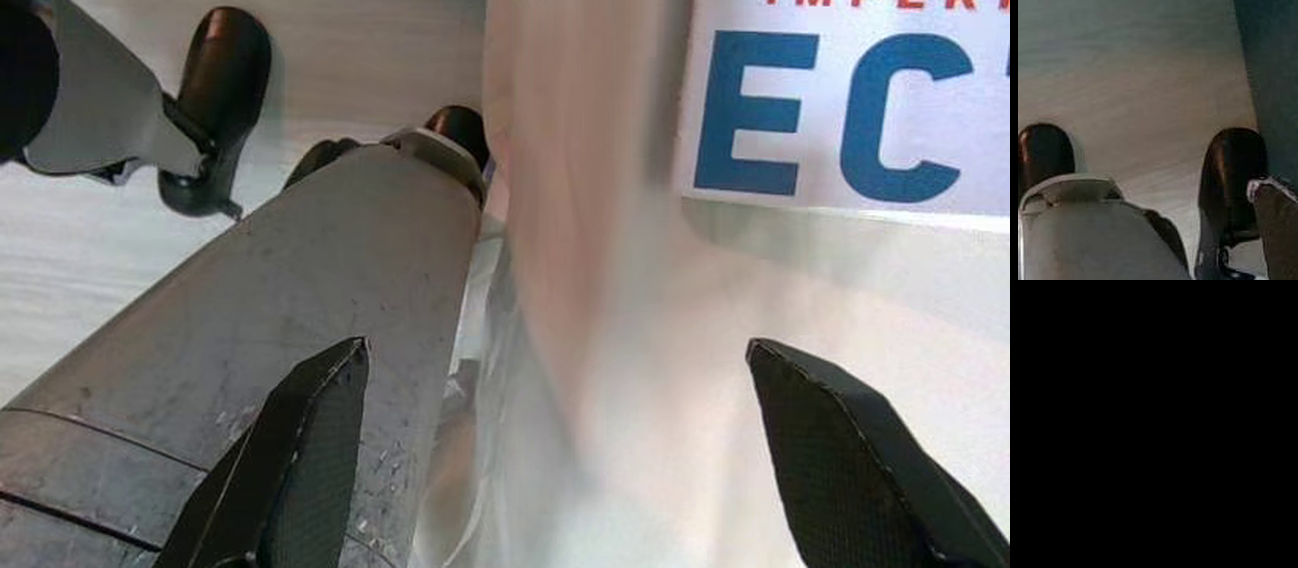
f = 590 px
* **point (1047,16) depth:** 0.587 m.
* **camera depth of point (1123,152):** 0.619 m.
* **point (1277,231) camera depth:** 0.110 m.
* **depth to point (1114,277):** 0.204 m.
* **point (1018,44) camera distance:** 0.585 m.
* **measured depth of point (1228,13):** 0.639 m.
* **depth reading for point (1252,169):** 0.630 m.
